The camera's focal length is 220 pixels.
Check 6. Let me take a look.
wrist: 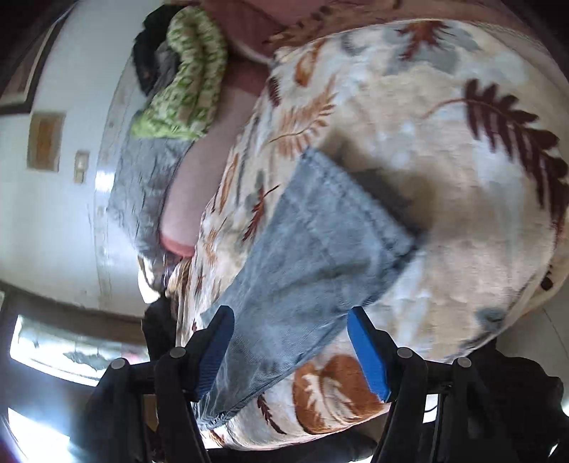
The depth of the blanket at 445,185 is 11 centimetres.
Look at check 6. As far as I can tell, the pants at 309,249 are 20 centimetres from the camera.
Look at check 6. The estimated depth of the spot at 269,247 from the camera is 26 centimetres.
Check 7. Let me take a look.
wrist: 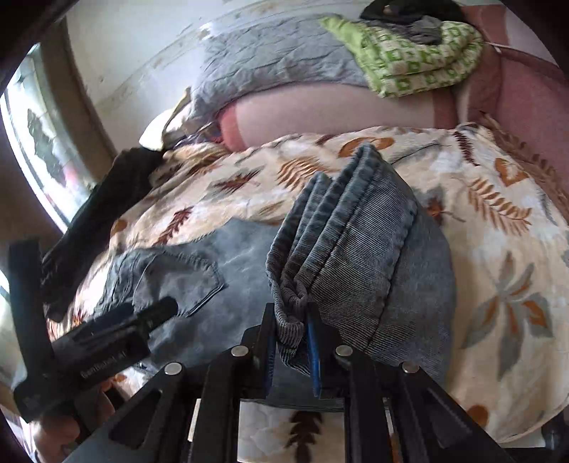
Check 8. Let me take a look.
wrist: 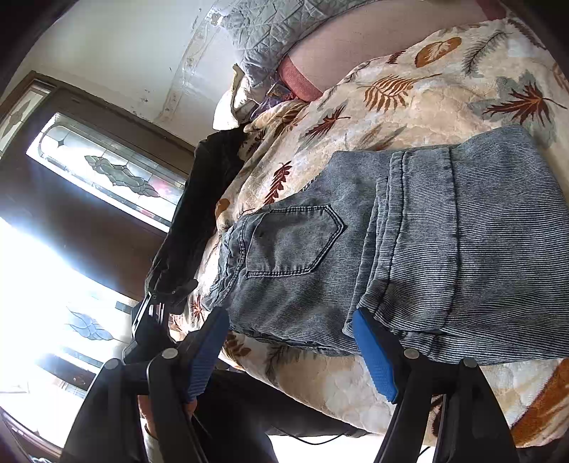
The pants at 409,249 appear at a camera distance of 15 centimetres.
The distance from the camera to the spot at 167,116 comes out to 105 centimetres.
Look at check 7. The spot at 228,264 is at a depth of 28 centimetres.
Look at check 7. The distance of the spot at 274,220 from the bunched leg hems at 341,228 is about 22 centimetres.
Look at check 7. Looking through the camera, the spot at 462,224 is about 23 centimetres away.
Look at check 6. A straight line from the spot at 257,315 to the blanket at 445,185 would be 23 centimetres long.
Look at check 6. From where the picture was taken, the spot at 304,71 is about 32 centimetres away.
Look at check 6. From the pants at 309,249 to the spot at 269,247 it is 7 centimetres.
